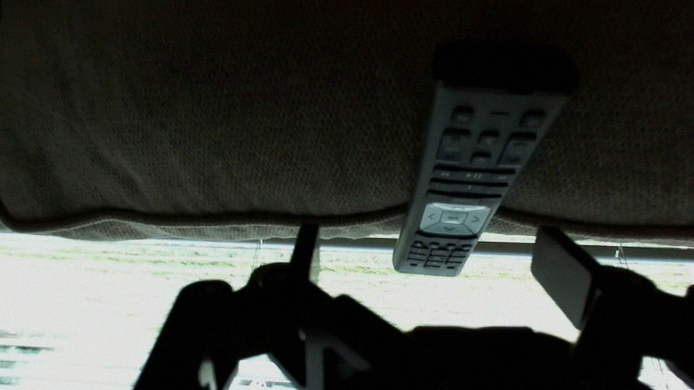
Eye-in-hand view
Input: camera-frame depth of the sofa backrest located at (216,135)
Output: 0.221 meters.
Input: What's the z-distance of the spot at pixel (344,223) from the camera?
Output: 0.256 meters.
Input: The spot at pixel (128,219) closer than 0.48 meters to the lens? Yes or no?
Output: Yes.
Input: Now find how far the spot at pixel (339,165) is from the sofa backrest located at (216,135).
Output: 0.070 meters.
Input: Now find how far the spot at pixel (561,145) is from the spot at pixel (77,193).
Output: 0.303 meters.
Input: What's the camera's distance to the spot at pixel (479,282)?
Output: 0.611 meters.
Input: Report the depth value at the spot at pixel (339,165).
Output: 0.219 meters.
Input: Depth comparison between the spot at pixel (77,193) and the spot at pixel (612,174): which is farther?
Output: The spot at pixel (77,193).
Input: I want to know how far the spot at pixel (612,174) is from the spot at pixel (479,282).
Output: 0.446 meters.
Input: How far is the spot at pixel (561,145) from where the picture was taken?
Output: 0.189 meters.
